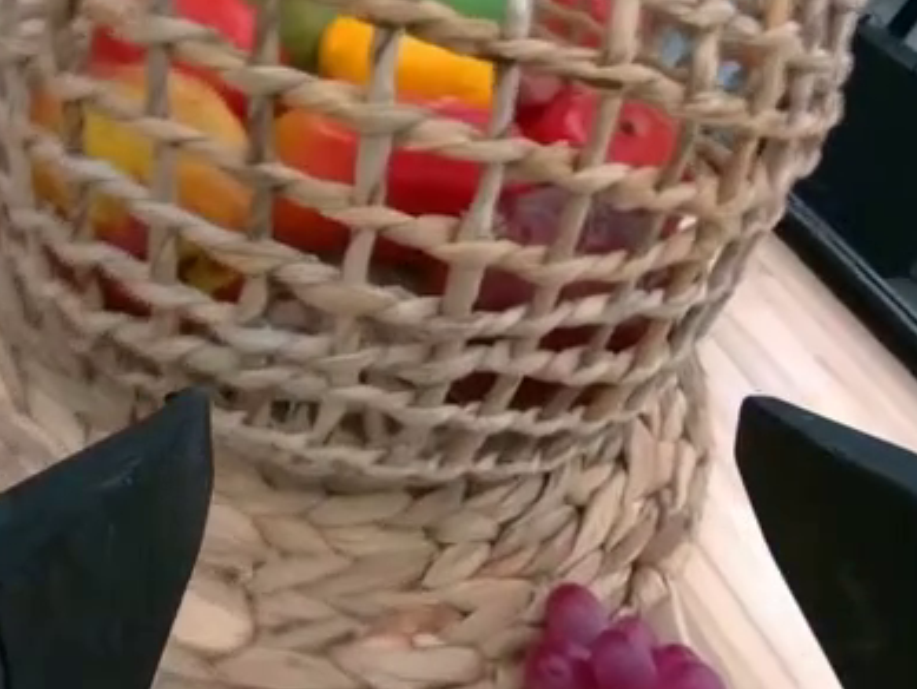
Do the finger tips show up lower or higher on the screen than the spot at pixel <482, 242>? lower
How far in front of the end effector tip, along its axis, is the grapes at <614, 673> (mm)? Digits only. 55
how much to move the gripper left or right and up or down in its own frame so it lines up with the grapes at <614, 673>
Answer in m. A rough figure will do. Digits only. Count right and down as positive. (+0.04, +0.11)
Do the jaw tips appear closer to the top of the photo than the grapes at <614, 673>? yes
